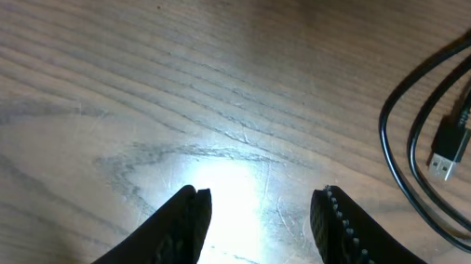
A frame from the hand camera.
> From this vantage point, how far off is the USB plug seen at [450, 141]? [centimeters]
18.2 centimeters
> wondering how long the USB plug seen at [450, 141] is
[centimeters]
3.6 centimeters
